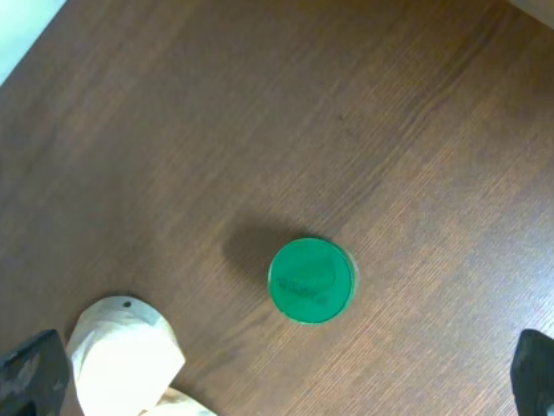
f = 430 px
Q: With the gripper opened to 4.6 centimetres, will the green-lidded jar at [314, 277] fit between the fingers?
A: No.
